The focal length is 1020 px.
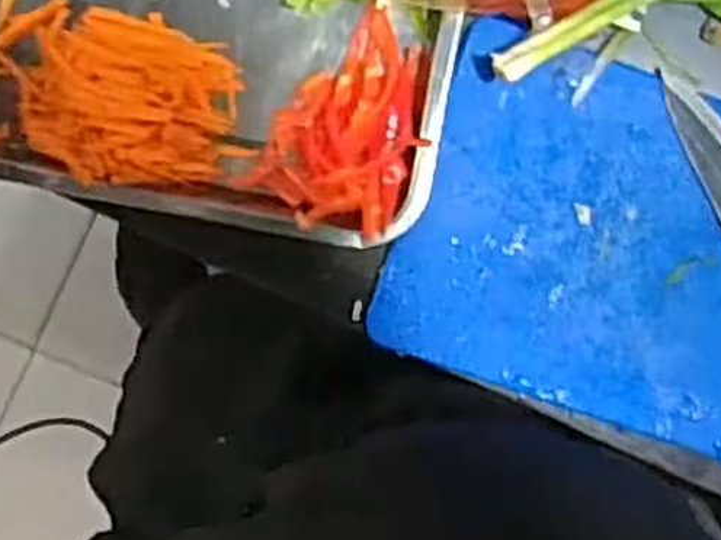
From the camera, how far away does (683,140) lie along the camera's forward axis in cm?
56.3

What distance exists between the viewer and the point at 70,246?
54.65 inches

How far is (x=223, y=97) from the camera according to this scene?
1.892ft

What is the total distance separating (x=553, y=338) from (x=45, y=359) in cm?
97.4

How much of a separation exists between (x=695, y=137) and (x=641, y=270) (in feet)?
0.272

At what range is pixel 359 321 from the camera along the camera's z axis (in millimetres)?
589

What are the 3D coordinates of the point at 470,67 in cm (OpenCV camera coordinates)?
(6.2, -11.3, 55.8)

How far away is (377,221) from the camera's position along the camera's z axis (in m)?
0.560

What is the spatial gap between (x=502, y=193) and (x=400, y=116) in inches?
2.84

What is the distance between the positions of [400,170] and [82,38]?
18.1 centimetres

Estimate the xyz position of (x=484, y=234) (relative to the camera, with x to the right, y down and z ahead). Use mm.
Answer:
(72, -21, 577)

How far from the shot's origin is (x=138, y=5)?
1.876 feet

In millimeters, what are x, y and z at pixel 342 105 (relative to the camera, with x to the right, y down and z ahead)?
(-9, -91, 559)

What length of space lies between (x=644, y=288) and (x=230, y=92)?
0.261 meters

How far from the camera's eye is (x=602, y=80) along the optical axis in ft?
1.855

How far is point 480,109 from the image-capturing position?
563 millimetres

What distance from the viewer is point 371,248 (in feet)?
1.873

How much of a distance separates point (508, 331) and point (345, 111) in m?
0.156
